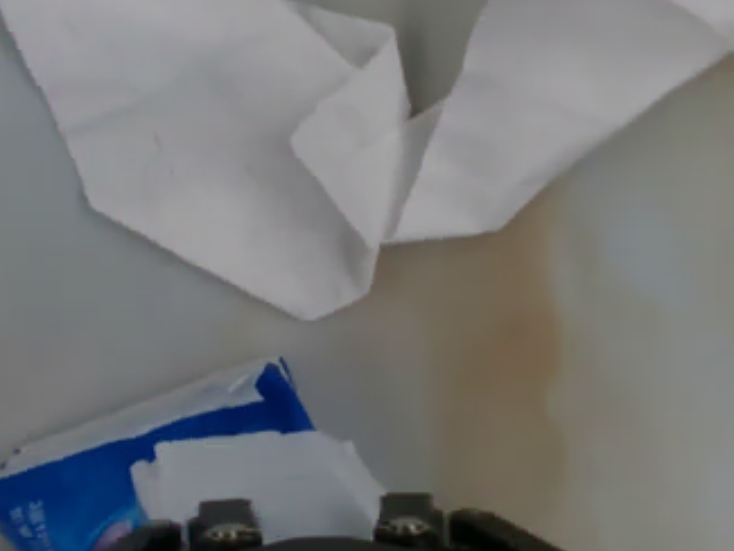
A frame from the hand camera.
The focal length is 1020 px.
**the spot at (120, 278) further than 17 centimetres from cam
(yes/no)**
yes

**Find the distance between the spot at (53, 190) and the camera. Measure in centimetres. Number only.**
33.7

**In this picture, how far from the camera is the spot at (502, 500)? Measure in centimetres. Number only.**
34.4

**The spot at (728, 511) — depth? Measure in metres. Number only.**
0.346

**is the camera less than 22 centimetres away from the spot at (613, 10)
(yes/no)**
no

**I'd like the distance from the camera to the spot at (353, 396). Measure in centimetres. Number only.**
34.2

